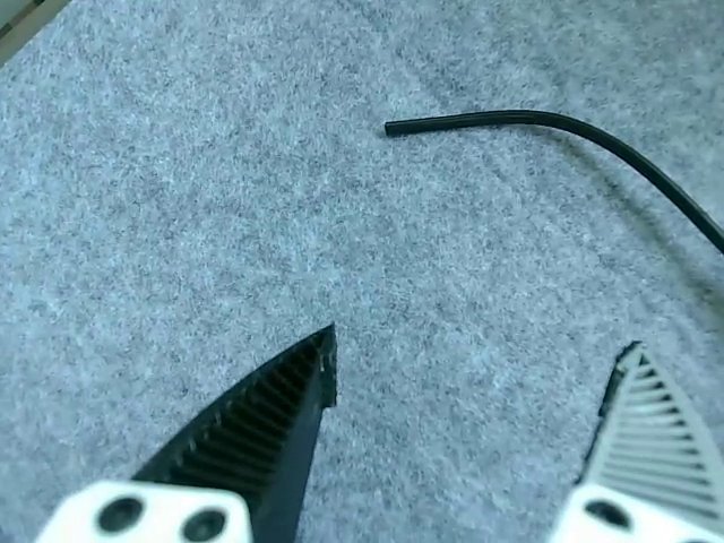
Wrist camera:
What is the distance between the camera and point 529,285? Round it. 16 cm
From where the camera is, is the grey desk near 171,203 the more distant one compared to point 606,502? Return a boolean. True
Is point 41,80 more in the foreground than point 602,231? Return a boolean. False
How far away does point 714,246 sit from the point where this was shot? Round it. 16 cm
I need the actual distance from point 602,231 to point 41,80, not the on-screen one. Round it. 21 cm
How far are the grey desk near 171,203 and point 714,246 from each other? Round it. 18 cm
